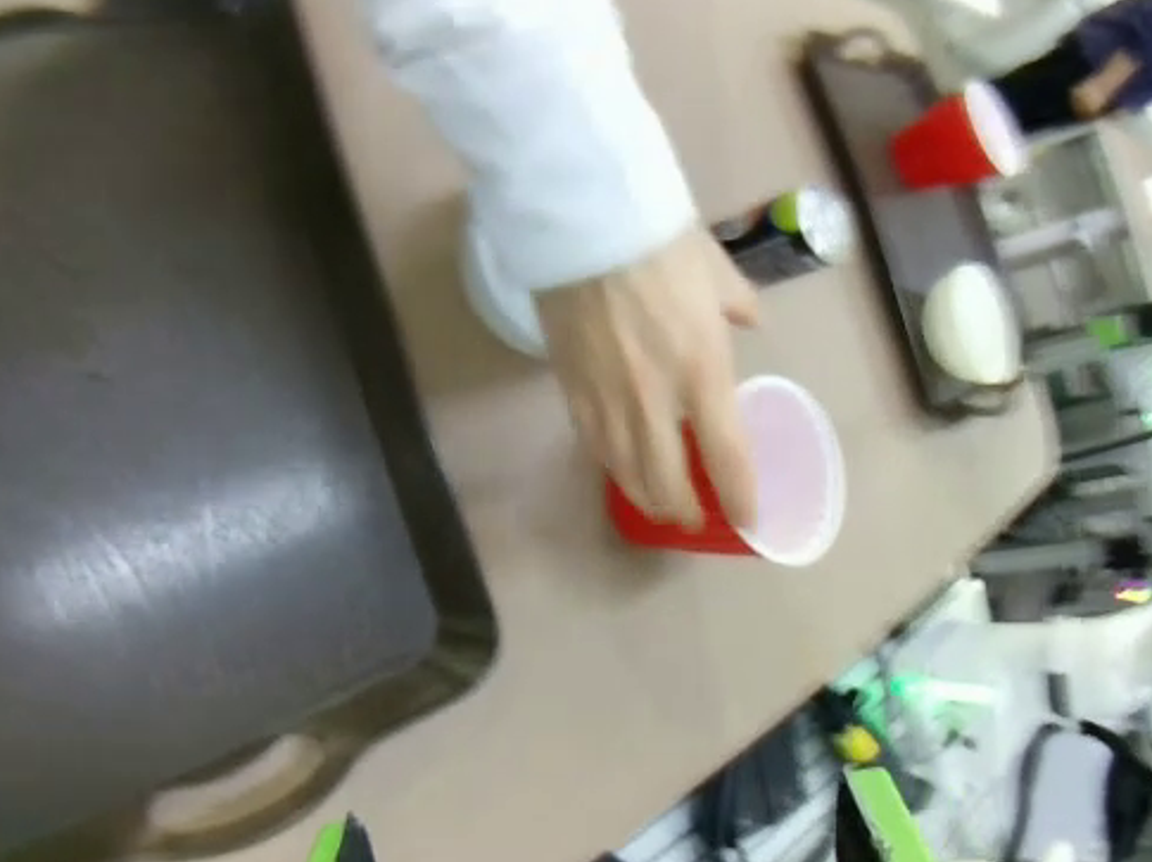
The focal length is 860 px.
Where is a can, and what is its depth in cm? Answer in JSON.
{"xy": [796, 236], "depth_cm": 46.7}
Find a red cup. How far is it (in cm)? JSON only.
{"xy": [965, 141], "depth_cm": 70.9}
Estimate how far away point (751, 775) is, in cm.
72.6
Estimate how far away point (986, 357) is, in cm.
72.1
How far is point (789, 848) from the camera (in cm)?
76.7
